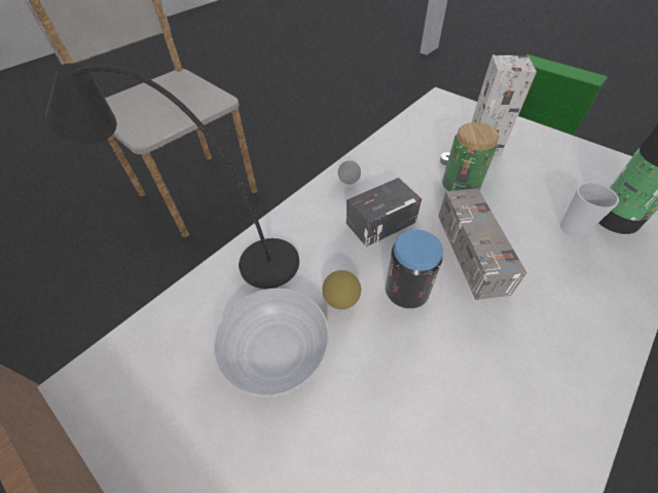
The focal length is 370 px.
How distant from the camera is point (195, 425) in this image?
1.705 ft

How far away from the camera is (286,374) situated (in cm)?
55.9

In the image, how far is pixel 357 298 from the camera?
0.601 metres

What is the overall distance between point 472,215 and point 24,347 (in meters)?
1.507

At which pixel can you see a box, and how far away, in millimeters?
[504, 95], 776 millimeters

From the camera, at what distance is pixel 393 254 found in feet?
1.871

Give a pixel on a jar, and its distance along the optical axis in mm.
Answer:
[413, 268], 543 mm

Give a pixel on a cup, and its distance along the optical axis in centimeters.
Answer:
(585,212), 67.1 centimeters

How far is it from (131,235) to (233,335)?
48.96 inches

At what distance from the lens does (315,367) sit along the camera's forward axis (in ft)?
1.768

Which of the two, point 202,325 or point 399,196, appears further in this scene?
point 399,196

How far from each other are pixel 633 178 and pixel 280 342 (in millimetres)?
690

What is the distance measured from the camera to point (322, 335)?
1.870 feet

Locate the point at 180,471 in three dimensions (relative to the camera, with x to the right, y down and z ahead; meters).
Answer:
(-0.197, 0.299, 0.484)

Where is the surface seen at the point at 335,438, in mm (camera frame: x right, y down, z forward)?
(9, 266, 506)

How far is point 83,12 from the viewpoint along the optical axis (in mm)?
1233

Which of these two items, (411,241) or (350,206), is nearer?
(411,241)

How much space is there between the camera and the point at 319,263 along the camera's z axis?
0.697m

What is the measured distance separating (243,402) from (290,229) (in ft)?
1.131

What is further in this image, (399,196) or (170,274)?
(170,274)
